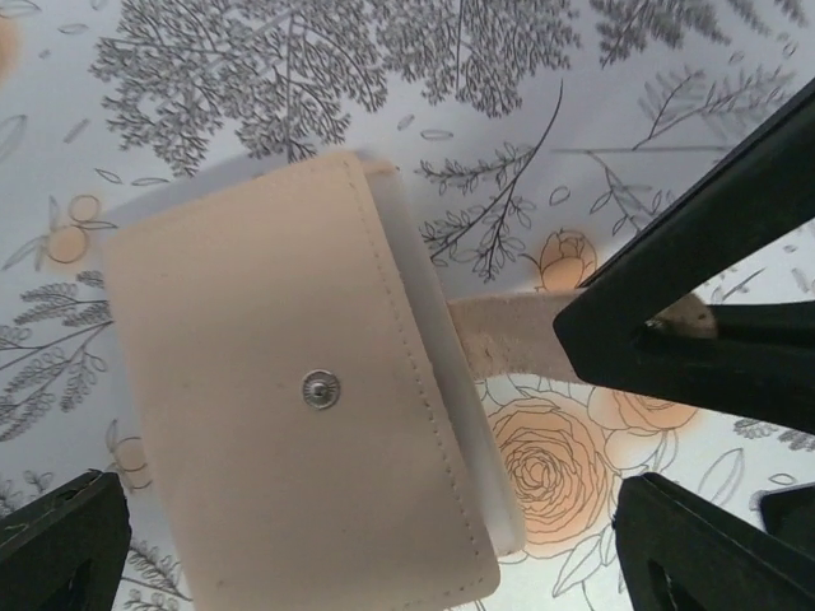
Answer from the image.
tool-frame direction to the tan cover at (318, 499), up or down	Down.
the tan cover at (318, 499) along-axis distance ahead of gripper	21mm.
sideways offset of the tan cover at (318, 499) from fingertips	12mm left.
